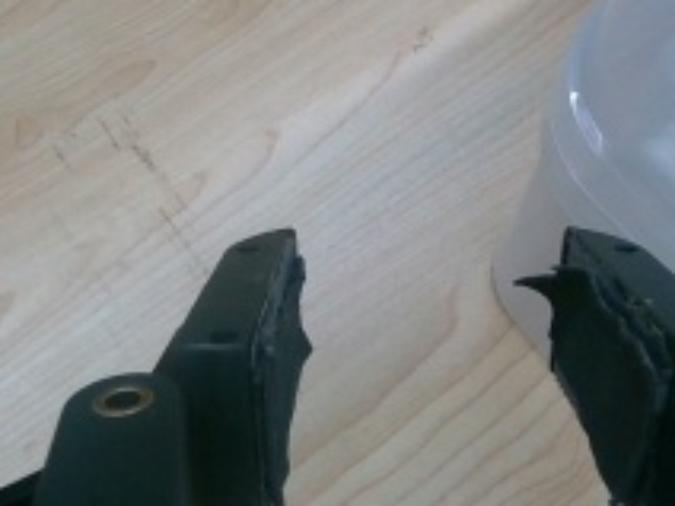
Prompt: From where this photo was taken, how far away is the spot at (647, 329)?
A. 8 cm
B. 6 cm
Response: A. 8 cm

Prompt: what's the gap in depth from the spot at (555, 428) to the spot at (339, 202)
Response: 4 cm

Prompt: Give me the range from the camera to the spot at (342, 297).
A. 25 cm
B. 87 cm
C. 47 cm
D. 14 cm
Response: A. 25 cm

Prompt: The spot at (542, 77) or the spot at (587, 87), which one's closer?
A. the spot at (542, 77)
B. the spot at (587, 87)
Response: B. the spot at (587, 87)

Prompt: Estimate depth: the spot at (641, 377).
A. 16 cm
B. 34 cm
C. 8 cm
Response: C. 8 cm

